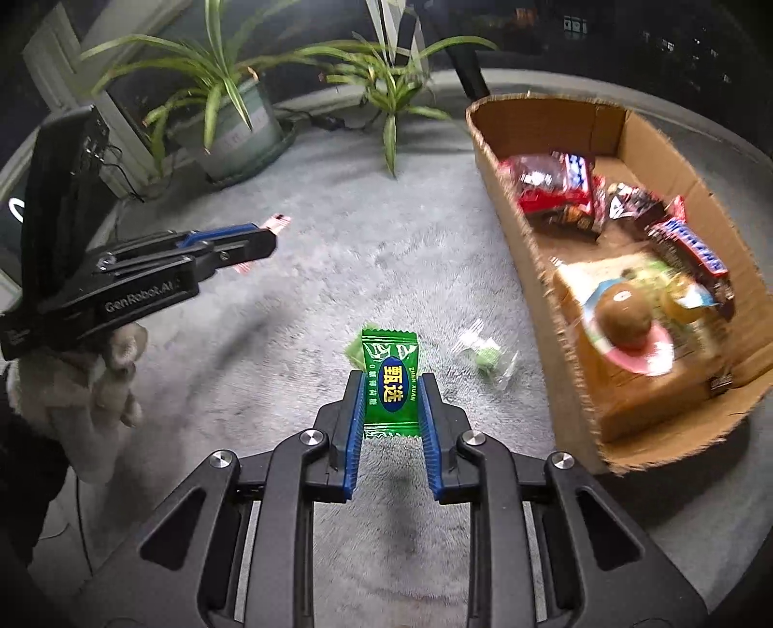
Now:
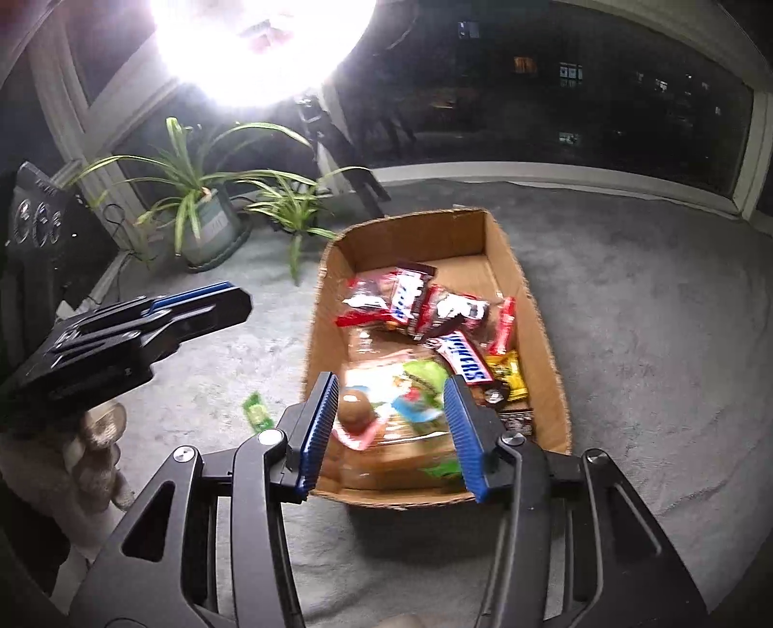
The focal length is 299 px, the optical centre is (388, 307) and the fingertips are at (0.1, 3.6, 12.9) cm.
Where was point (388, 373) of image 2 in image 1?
[621, 267]
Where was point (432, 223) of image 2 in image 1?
[574, 112]
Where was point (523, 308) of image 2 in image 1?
[701, 206]
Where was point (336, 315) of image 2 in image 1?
[516, 195]
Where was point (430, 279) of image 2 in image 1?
[592, 168]
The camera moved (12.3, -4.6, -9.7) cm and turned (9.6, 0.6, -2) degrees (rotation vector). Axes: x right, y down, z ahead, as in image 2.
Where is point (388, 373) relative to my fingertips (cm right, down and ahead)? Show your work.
In image 1: (621, 267)
Lens distortion: too large to triangulate
Estimated depth ~ 22.7 cm
Right of the camera = (x - centre x) * depth / focal length = (388 - 388) * 22.7 / 299 = 0.0 cm
Down from the camera = (y - centre y) * depth / focal length = (373 - 307) * 22.7 / 299 = 5.0 cm
From the fingertips = (right, down, depth) - fingertips = (0.0, 5.0, 22.7) - (0.1, 3.6, 12.9) = (-0.1, 1.4, 9.8) cm
Between the fingers? no
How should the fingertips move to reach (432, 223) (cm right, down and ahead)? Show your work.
In image 1: (574, 112)
Lens distortion: too large to triangulate
Estimated depth ~ 31.0 cm
Right of the camera ~ 4.7 cm
Down from the camera ~ -9.0 cm
From the fingertips = (right, down, depth) - fingertips = (4.7, -9.0, 31.0) - (0.1, 3.6, 12.9) = (4.6, -12.6, 18.1) cm
Between the fingers? no
